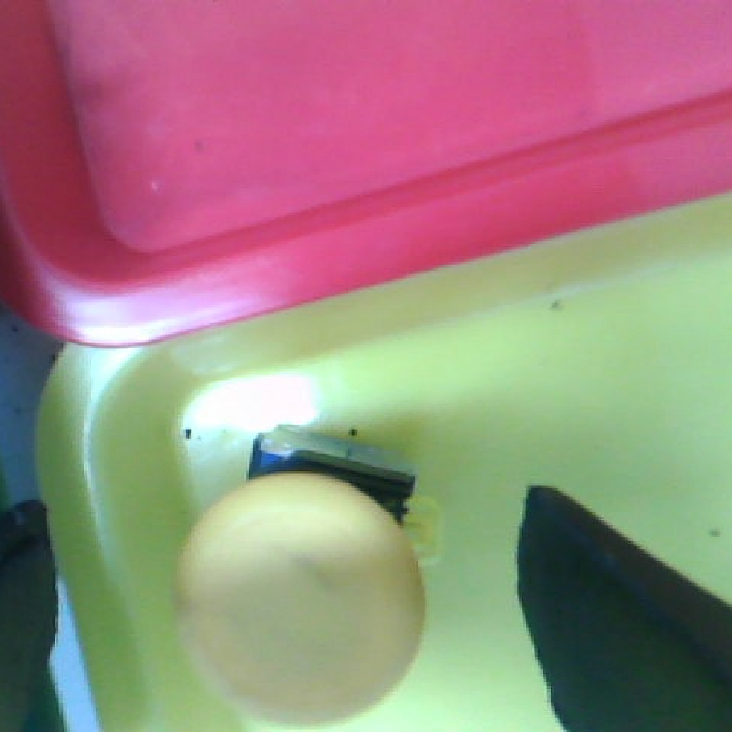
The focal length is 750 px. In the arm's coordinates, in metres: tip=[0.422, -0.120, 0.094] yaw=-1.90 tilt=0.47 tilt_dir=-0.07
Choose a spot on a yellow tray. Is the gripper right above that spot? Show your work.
Yellow tray: at (593, 365)
Spot straight below the gripper: (301, 554)
Offset right in the picture ≈ 0.063 m
Offset up in the picture ≈ 0.032 m
Picture right, in the arm's axes = (cos(yaw), sin(yaw)) = (cos(-1.90), sin(-1.90)) = (-0.323, -0.946)
Picture up, in the arm's axes = (-sin(yaw), cos(yaw)) = (0.946, -0.323)
Move = offset right · picture right + offset up · picture up = 0.063 · (-0.323, -0.946) + 0.032 · (0.946, -0.323) = (0.010, -0.070) m
Goal = tip + move = (0.422, -0.120) + (0.010, -0.070) = (0.432, -0.190) m
Distance to move = √(0.010² + (-0.070)²) = 0.071 m
Lined up (within 0.02 m)? 0.071 ≥ 0.02, so no
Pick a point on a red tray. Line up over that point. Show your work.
Red tray: at (166, 166)
Spot straight below the gripper: (301, 554)
Offset right in the picture ≈ -0.040 m
Offset up in the picture ≈ 0.086 m
Picture right, in the arm's axes = (cos(yaw), sin(yaw)) = (cos(-1.90), sin(-1.90)) = (-0.323, -0.946)
Picture up, in the arm's axes = (-sin(yaw), cos(yaw)) = (0.946, -0.323)
Move = offset right · picture right + offset up · picture up = -0.040 · (-0.323, -0.946) + 0.086 · (0.946, -0.323) = (0.094, 0.010) m
Goal = tip + move = (0.422, -0.120) + (0.094, 0.010) = (0.516, -0.110) m
Distance to move = √(0.094² + 0.010²) = 0.095 m
Lined up before the move (within 0.02 m)? 0.095 ≥ 0.02, so no
